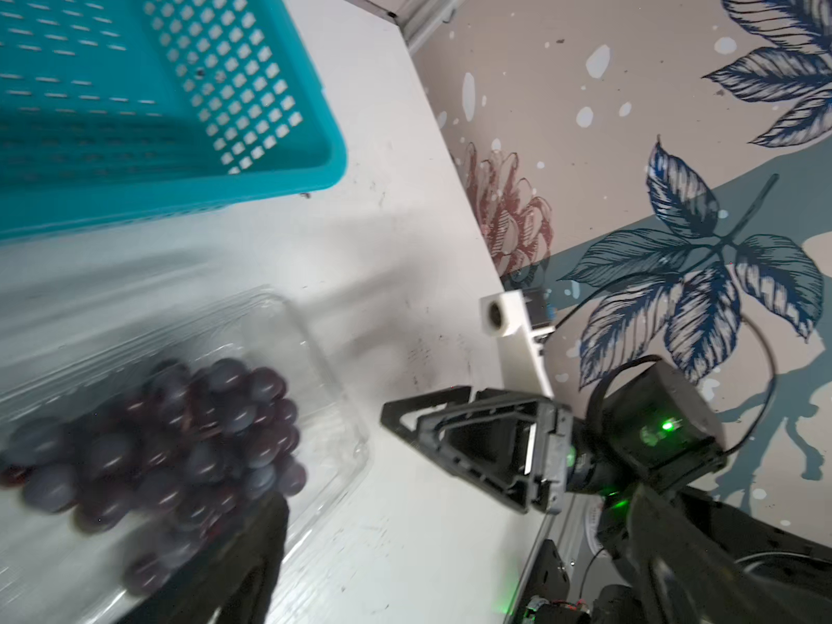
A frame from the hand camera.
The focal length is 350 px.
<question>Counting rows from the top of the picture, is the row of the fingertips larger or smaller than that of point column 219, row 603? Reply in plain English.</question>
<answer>The row number is smaller for the fingertips.</answer>
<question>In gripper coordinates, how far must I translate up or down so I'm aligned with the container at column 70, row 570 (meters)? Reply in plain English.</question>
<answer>The TCP, moving up or down in the end effector's frame to center on the container at column 70, row 570, needs to go 0.10 m down.</answer>
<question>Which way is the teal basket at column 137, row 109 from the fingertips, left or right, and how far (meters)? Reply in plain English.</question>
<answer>Relative to the jaws, the side-to-side position of the teal basket at column 137, row 109 is 0.22 m left.</answer>
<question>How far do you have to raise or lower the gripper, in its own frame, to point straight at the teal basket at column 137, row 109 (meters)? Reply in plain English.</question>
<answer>In gripper coordinates, the vertical correction needed to align with the teal basket at column 137, row 109 is 0.09 m up.</answer>
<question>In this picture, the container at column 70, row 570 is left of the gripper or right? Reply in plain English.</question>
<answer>Aligning the TCP with the container at column 70, row 570 requires a shift to the left.</answer>
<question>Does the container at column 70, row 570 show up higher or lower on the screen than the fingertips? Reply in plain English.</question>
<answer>In the frame, the container at column 70, row 570 appears lower than the fingertips.</answer>
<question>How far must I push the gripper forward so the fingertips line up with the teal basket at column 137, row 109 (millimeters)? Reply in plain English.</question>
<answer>For the fingertips to be even with the teal basket at column 137, row 109, the arm must advance 208 mm.</answer>
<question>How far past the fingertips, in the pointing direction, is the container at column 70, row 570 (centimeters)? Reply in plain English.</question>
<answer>In the pointing direction, the distance still to close between the jaws and the container at column 70, row 570 is 3 cm.</answer>
